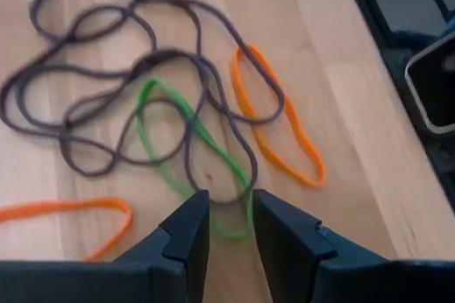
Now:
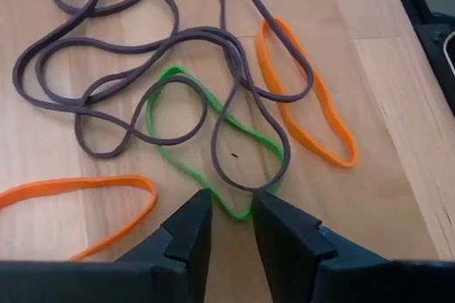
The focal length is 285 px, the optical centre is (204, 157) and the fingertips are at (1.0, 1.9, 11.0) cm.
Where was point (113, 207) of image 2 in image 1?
[89, 229]
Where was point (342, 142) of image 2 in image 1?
[311, 161]
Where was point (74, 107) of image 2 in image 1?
[54, 131]
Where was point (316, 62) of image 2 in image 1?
[288, 86]
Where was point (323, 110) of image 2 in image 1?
[294, 131]
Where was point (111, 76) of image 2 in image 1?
[89, 100]
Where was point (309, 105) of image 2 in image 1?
[280, 127]
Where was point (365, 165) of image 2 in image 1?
[333, 183]
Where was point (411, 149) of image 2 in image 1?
[377, 167]
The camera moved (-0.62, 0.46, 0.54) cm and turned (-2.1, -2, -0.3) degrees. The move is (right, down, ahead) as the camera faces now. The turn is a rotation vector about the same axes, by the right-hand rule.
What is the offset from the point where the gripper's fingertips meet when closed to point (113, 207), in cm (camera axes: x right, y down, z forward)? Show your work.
Same point in image 1: (89, 229)
Lens distortion: small, but the parallax is too slight for a reliable depth
Depth ~ 10.2 cm
Right of the camera = (x - centre x) * depth / focal length = (113 - 204) * 10.2 / 285 = -3.3 cm
Down from the camera = (y - centre y) * depth / focal length = (207 - 157) * 10.2 / 285 = 1.8 cm
Offset = (right, down, depth) - fingertips = (-3.3, 1.8, 10.2) - (1.0, 1.9, 11.0) = (-4.3, -0.1, -0.8) cm
Between the fingers? maybe
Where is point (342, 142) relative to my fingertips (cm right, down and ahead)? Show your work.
Same point in image 1: (311, 161)
Lens distortion: small
Corrected for the turn = (311, 161) rotated by (2.1, 2, 0.3) degrees = (323, 151)
Parallax in x = 323 - 342 = -19 px
Pixels from centre = 323 - 204 = 119 px
Depth = (focal length * move right - pixels from centre * move ahead) / parallax = (285 * (-0.62) - 119 * 0.54) / (-19) = (-176.7 - 64.26) / (-19) = -240.96 / (-19) = 12.7 cm
Right of the camera = (x - centre x) * depth / focal length = (342 - 204) * 12.7 / 285 = 6.1 cm
Down from the camera = (y - centre y) * depth / focal length = (142 - 157) * 12.7 / 285 = -0.7 cm
Offset = (right, down, depth) - fingertips = (6.1, -0.7, 12.7) - (1.0, 1.9, 11.0) = (5.1, -2.6, 1.7) cm
Between the fingers? no
